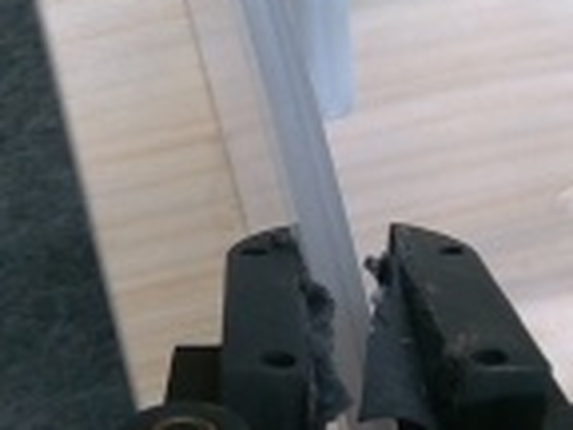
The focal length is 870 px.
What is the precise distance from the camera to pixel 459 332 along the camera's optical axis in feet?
0.275

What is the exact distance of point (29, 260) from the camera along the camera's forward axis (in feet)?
2.617

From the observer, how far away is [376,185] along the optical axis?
0.196 metres

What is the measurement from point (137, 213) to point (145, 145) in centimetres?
1.5

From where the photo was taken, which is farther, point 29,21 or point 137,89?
point 29,21

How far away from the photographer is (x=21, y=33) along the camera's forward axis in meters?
0.830

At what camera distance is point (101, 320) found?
79.6 cm

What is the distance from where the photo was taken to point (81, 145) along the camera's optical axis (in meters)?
0.192

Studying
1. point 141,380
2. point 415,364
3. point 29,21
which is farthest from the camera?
point 29,21

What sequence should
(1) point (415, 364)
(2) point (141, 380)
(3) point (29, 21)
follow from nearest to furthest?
1. (1) point (415, 364)
2. (2) point (141, 380)
3. (3) point (29, 21)

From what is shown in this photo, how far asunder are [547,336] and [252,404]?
0.434 feet

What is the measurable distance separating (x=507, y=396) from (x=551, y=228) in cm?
13.0

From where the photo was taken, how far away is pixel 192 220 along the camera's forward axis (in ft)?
0.627

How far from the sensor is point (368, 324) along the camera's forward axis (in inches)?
3.94

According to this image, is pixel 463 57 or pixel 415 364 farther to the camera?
pixel 463 57

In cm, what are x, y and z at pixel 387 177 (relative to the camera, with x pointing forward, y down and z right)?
(19.7, -0.8, 2.3)

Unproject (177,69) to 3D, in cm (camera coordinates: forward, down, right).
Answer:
(19.6, -3.2, -2.5)

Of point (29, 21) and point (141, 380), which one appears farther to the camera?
point (29, 21)

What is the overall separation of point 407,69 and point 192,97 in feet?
0.163

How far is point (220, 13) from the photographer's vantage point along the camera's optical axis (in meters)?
0.191

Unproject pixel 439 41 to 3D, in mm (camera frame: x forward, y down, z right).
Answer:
(203, -40, 35)

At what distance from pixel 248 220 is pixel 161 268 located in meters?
0.022

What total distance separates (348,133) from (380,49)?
21 millimetres
